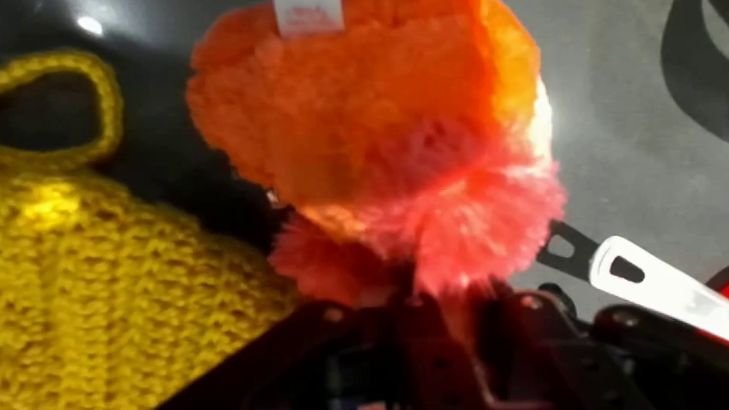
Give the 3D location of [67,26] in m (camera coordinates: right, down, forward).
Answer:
(-0.109, -0.065, 0.204)

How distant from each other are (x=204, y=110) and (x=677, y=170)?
218mm

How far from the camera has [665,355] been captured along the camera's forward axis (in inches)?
4.35

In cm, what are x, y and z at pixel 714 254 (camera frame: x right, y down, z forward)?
(16.3, 2.3, 26.9)

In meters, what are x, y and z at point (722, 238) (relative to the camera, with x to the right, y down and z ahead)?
(0.166, 0.016, 0.270)

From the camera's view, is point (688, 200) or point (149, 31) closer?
point (149, 31)

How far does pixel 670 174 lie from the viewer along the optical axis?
26.0cm

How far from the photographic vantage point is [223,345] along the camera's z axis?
0.623ft

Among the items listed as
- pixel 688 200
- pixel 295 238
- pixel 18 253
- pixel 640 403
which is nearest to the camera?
pixel 640 403

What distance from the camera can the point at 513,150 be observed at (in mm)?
131

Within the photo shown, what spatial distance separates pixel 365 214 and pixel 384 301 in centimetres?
2.3

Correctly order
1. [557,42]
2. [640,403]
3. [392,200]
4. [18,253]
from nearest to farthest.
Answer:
[640,403], [392,200], [18,253], [557,42]

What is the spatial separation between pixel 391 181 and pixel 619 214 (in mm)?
170

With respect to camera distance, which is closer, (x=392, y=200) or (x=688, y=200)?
(x=392, y=200)

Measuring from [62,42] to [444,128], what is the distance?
15.6cm

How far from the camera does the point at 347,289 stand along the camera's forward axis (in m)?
0.14

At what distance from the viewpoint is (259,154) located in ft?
0.44

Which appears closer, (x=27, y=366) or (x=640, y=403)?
(x=640, y=403)

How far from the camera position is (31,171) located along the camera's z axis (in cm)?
18.9

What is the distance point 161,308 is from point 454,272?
10.7cm

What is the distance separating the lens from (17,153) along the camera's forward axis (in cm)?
19.7

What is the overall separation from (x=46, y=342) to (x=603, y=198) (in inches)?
9.08

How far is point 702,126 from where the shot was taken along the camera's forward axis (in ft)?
0.86
